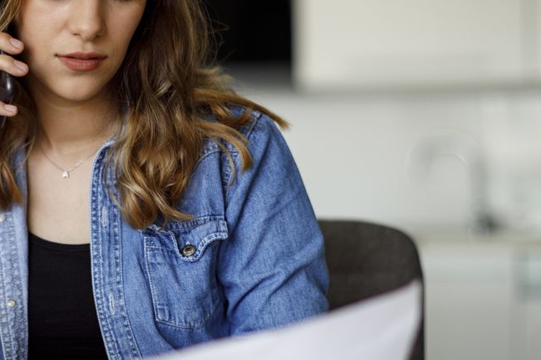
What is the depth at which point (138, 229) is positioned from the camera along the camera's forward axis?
1325mm

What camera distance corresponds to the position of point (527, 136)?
4.08 m

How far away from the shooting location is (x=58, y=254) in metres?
1.34

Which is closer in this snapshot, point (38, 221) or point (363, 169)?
point (38, 221)

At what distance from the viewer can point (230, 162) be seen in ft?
4.41

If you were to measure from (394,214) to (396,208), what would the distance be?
1.2 inches

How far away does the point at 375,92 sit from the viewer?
13.4 feet

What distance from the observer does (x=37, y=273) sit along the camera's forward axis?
133 centimetres

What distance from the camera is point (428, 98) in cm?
411

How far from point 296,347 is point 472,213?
11.3 ft

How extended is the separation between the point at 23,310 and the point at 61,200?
181 millimetres

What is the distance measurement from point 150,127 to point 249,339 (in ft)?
2.59

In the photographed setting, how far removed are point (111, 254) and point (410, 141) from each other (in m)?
2.93

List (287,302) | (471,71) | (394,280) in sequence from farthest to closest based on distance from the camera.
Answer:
(471,71) > (394,280) > (287,302)

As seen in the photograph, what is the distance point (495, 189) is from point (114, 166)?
9.77ft

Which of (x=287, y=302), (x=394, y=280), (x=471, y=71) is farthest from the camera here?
(x=471, y=71)

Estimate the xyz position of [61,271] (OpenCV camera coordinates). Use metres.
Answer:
(-0.30, 0.13, 1.33)

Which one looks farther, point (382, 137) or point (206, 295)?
point (382, 137)

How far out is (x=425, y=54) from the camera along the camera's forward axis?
12.4 feet

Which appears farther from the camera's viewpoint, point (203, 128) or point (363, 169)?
point (363, 169)

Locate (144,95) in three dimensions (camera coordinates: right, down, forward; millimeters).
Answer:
(-195, -130, 1458)

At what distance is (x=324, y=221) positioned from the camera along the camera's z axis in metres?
1.58

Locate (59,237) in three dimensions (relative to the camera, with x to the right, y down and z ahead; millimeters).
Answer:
(-308, 84, 1363)
